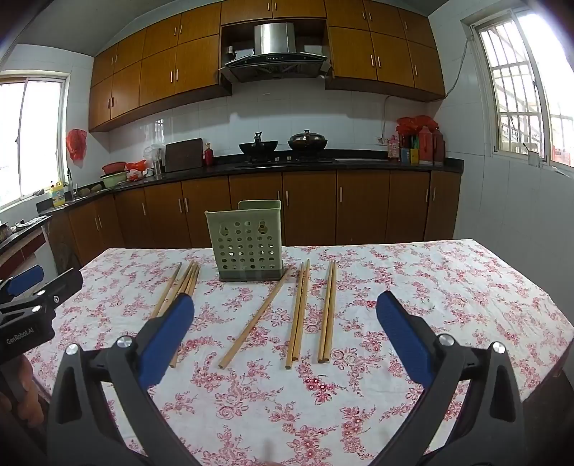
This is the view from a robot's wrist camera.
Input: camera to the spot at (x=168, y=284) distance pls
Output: Depth: 40.5 centimeters.
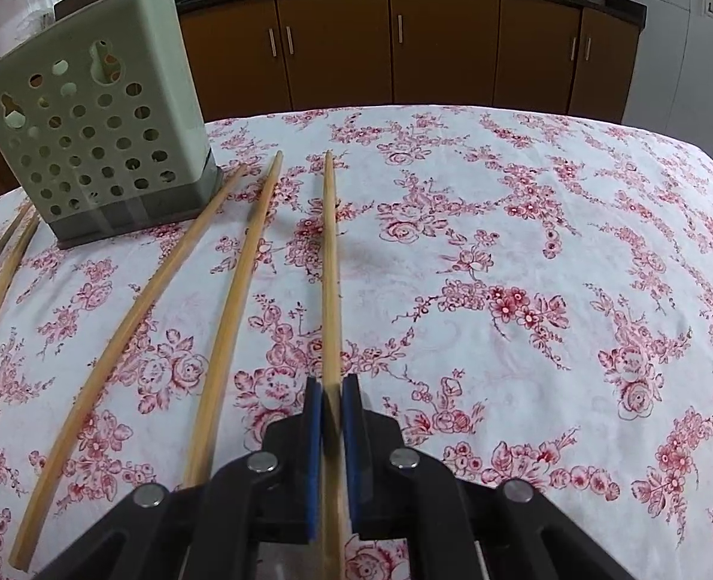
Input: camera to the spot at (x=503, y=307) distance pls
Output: Depth: 15.7 centimeters.
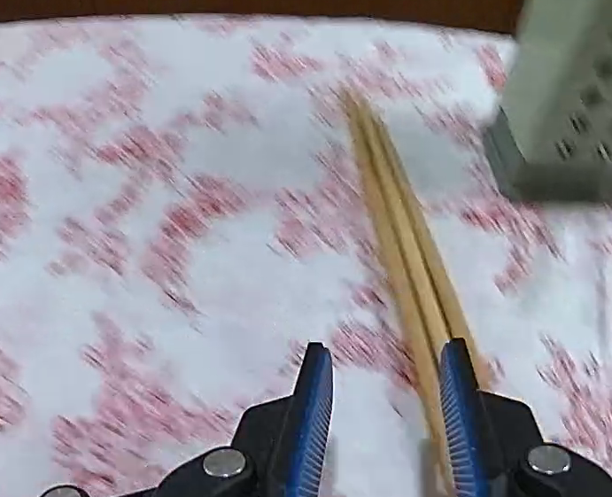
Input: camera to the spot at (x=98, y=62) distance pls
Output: Depth: 28.3 centimeters.
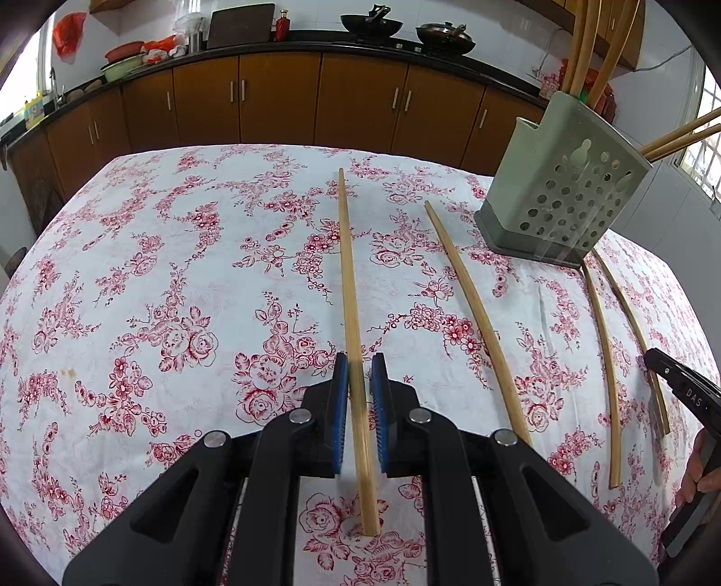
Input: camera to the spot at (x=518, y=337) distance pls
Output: Depth: 15.9 centimeters.
